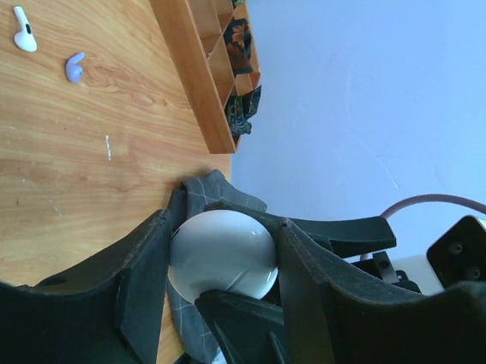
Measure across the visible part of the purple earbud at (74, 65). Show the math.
Physical span ~ 2.7 cm
Edges: (73, 82), (75, 54)
Apparent span = sqrt((75 - 73)**2 + (82 - 54)**2) = 28 px
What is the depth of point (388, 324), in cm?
4.6
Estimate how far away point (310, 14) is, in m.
0.741
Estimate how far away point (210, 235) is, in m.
0.138
